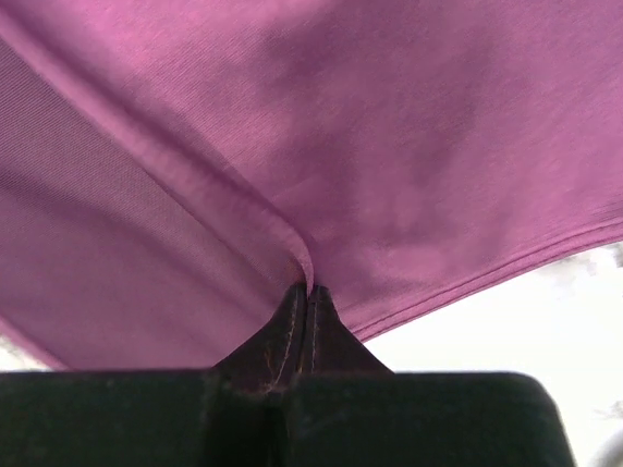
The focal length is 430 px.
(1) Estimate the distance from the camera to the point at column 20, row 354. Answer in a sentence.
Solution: The distance from the camera to the point at column 20, row 354 is 0.186 meters.
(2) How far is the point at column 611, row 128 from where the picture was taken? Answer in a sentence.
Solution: The point at column 611, row 128 sits 0.117 meters from the camera.
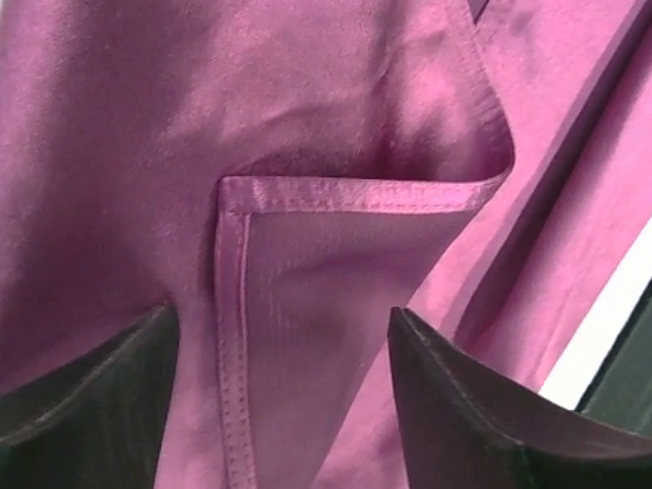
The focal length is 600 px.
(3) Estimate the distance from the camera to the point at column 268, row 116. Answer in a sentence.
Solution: The distance from the camera to the point at column 268, row 116 is 0.142 meters.
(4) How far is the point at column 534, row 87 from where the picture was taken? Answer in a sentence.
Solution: The point at column 534, row 87 sits 0.189 meters from the camera.
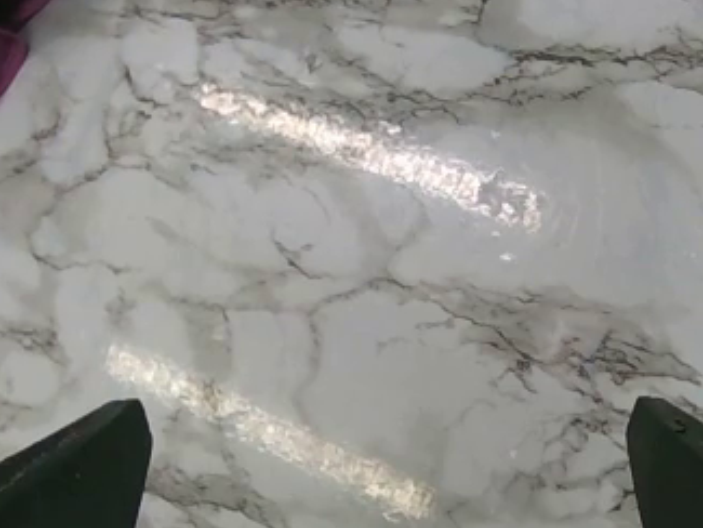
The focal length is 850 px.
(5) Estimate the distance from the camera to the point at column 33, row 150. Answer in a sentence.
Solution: The distance from the camera to the point at column 33, row 150 is 0.422 meters.
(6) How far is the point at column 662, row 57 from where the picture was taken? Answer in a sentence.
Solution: The point at column 662, row 57 sits 0.323 meters from the camera.
